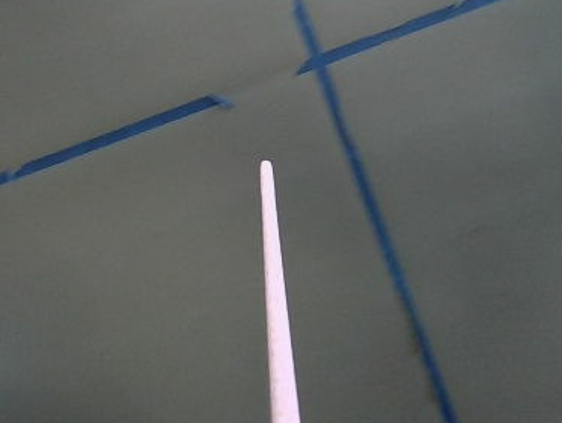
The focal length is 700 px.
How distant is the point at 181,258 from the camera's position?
57.2 centimetres

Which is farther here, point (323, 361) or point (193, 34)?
point (323, 361)

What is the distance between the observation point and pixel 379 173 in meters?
0.565

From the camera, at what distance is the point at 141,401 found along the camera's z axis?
589 mm

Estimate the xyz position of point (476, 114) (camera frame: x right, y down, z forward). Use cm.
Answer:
(15.3, -7.7, 56.0)

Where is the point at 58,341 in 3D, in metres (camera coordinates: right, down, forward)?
(-0.185, 0.108, 0.580)

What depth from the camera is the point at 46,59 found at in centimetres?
54.6

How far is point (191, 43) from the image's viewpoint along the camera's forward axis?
21.52 inches

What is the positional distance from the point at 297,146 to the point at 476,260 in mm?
169

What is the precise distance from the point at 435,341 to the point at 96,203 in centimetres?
29.7

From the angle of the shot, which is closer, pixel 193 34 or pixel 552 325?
pixel 193 34

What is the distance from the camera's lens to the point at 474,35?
0.550 metres

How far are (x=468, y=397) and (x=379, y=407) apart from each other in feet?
0.237

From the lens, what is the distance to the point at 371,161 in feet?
1.849

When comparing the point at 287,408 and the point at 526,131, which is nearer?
the point at 287,408

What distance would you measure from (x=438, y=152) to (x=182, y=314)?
0.244 metres

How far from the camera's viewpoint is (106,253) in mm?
570

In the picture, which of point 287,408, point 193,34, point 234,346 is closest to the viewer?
point 287,408

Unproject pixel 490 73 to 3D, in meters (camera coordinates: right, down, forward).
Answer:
(0.163, -0.108, 0.555)

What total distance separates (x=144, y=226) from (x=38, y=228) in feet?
0.289

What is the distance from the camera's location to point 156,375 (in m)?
0.586

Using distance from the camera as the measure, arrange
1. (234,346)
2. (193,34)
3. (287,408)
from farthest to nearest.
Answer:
1. (234,346)
2. (193,34)
3. (287,408)

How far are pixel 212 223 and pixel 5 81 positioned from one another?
0.671 ft
